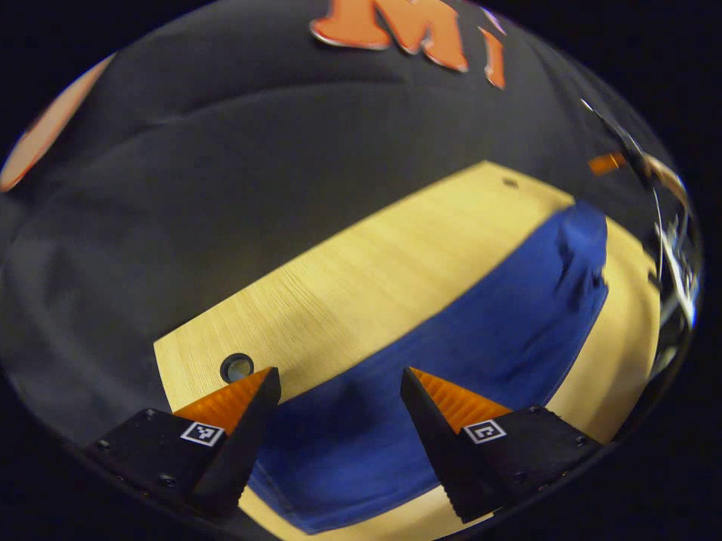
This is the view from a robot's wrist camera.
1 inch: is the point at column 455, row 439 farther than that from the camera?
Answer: Yes.
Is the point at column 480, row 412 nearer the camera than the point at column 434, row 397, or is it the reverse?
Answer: The nearer one is the point at column 480, row 412.
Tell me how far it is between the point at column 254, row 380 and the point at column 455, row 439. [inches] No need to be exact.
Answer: Somewhere around 5 inches.
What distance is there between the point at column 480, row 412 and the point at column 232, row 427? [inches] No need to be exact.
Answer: My estimate is 5 inches.
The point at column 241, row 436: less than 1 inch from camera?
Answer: No.
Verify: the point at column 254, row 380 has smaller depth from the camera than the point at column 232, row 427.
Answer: No.
